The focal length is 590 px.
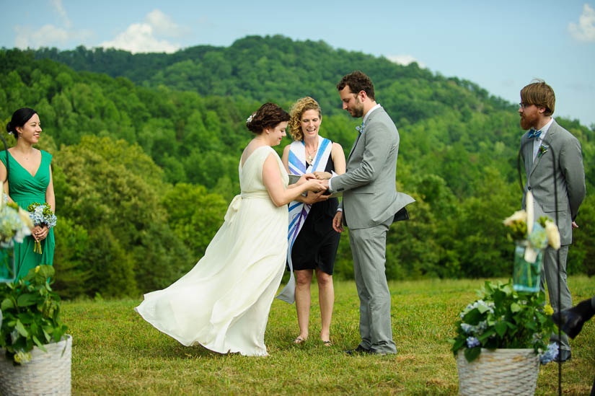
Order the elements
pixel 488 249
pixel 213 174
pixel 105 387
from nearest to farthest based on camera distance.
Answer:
pixel 105 387 < pixel 488 249 < pixel 213 174

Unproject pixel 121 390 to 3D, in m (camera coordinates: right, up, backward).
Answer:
(-1.49, -1.63, -4.98)

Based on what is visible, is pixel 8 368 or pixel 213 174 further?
pixel 213 174

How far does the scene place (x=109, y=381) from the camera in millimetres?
5211

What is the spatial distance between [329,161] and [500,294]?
3.29 metres

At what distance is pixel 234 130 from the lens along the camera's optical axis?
3056 inches

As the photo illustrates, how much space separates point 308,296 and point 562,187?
123 inches

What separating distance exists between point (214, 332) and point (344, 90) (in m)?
2.94

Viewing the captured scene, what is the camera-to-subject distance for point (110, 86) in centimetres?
7312

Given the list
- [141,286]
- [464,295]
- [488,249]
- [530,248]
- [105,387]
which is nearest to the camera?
[530,248]

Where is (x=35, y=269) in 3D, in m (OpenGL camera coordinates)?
(-1.97, -0.54, -4.45)

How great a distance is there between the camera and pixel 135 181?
42.0 metres

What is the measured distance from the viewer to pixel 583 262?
1815 inches

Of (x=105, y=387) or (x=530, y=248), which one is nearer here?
(x=530, y=248)

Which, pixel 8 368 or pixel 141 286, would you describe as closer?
pixel 8 368

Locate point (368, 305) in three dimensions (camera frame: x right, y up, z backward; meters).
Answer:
(0.78, -1.18, -6.50)

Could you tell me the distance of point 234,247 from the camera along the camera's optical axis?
6543mm

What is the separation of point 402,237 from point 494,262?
8340 mm

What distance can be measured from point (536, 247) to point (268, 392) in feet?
8.12

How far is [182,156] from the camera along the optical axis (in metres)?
71.9

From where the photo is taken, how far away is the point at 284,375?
5.45 metres

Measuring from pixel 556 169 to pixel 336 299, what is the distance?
7009 millimetres

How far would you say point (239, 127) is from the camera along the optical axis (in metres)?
77.2
